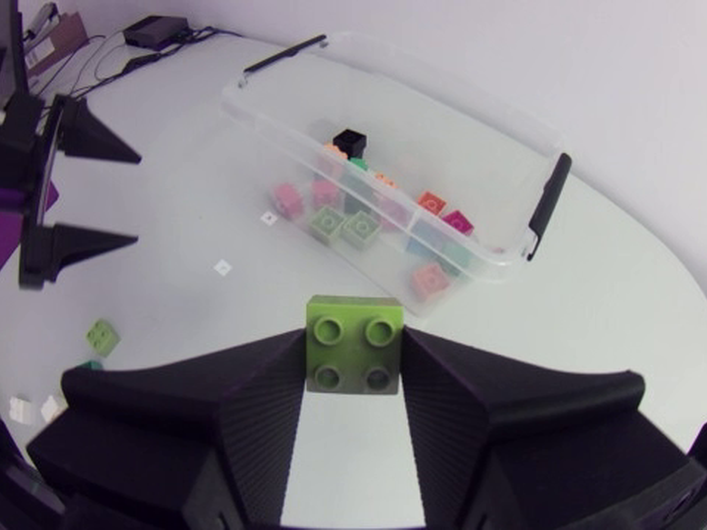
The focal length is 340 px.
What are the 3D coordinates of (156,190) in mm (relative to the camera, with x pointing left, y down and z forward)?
(285, -104, 416)

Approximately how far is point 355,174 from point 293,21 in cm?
60.0

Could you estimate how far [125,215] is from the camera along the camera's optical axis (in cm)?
39.4

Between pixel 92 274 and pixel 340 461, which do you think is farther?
pixel 92 274

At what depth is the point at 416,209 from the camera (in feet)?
0.640

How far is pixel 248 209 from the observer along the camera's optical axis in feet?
1.334

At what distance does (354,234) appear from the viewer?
30.2 cm

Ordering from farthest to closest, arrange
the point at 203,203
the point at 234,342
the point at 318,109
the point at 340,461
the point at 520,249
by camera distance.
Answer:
the point at 203,203 > the point at 318,109 > the point at 234,342 > the point at 340,461 > the point at 520,249

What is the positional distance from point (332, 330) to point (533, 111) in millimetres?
543

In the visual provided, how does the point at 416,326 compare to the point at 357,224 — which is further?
the point at 416,326

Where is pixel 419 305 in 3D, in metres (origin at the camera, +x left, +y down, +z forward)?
(-0.065, 0.040, 0.326)

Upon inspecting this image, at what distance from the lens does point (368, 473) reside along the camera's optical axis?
10.74 inches

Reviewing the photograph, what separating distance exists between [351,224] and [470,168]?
0.159 meters

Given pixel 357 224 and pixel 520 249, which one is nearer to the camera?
pixel 520 249

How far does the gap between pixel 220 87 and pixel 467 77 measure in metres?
0.458

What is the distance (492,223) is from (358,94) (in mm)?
223

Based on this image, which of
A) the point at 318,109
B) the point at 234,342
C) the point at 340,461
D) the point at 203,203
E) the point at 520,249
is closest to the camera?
the point at 520,249

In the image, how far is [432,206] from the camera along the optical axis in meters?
0.396

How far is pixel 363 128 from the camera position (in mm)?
403

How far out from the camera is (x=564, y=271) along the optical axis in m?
0.385

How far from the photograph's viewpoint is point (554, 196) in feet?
0.668

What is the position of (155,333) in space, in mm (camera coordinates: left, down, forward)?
(221, 79, 323)

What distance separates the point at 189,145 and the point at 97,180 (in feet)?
0.580
